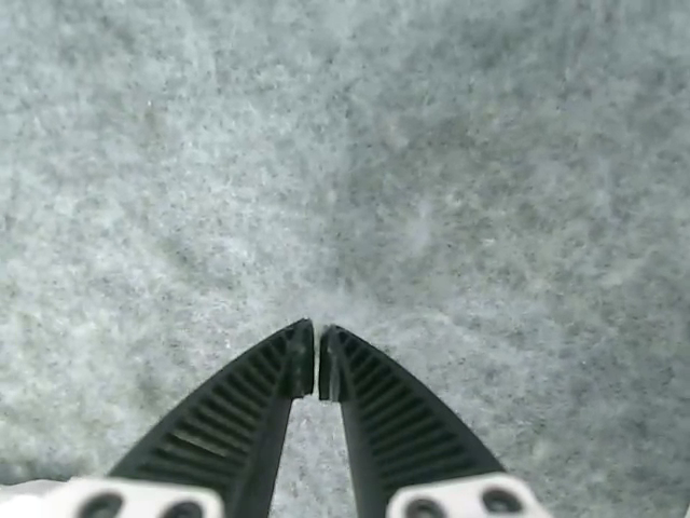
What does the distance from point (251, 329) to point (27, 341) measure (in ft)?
0.225

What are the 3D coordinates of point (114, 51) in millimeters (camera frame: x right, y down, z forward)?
(-63, -54, 127)

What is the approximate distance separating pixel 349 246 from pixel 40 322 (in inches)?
3.75

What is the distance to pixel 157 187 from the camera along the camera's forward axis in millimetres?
135

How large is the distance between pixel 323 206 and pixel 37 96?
82 mm

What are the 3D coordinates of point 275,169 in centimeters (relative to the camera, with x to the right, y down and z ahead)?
(-2.2, -2.4, 13.3)

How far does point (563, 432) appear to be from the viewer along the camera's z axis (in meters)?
0.148

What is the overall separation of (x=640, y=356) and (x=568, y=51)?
0.088m

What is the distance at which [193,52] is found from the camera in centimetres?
12.6

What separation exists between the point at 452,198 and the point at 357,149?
29 millimetres

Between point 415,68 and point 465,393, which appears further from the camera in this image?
point 465,393

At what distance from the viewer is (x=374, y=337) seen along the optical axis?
0.142 m

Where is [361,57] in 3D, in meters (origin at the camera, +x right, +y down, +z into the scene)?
(0.001, -0.052, 0.125)

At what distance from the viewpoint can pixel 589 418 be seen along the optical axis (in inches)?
5.78

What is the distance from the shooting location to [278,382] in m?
0.104

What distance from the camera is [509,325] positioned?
0.460 ft

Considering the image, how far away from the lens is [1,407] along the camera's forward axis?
0.153 metres

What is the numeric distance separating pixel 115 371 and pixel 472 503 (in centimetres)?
11.7

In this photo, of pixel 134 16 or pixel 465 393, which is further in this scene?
pixel 465 393

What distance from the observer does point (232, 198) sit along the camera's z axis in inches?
5.31
